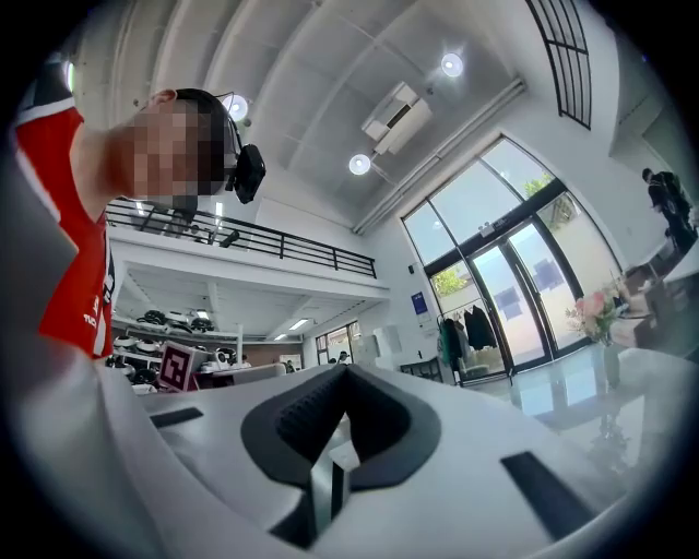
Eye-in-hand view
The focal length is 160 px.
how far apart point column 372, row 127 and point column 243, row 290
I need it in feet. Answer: Close to 13.0 ft.
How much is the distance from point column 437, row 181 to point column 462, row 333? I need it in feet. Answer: Just about 10.3 ft.
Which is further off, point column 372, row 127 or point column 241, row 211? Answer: Point column 241, row 211 is the more distant one.
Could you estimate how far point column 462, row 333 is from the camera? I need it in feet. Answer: Depth: 7.6 ft.
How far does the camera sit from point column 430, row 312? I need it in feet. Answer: Point column 430, row 312 sits about 9.3 ft away.
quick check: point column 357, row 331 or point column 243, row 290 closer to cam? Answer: It looks like point column 243, row 290 is nearer.
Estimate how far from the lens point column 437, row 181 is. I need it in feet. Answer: Point column 437, row 181 sits about 10.1 ft away.
